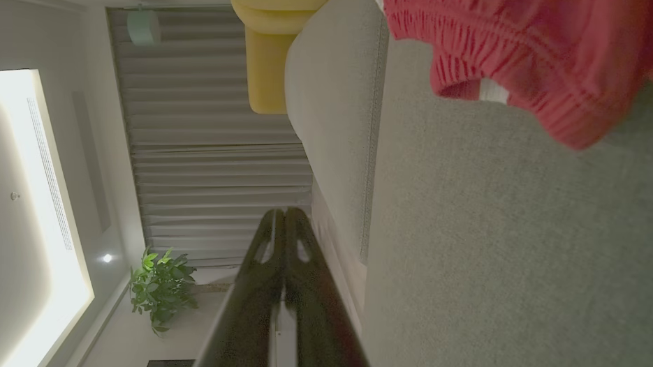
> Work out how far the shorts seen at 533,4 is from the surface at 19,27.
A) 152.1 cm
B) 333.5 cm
B) 333.5 cm
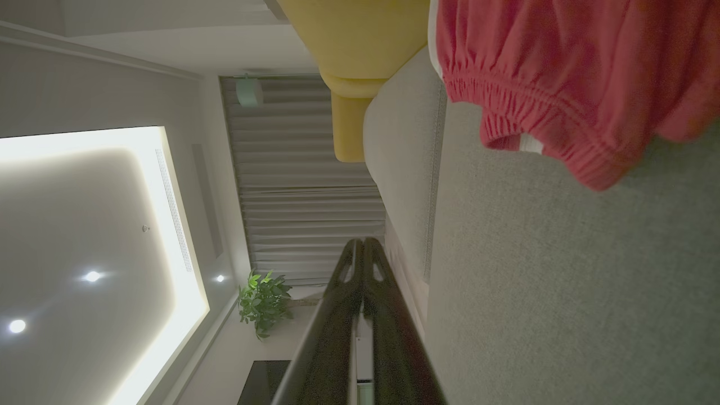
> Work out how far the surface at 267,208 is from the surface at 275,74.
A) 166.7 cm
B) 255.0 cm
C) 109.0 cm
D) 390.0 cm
A) 166.7 cm
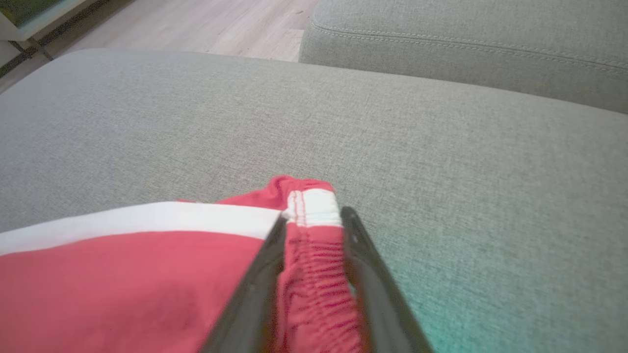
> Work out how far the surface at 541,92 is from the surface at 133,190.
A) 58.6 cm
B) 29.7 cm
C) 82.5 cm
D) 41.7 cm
D) 41.7 cm
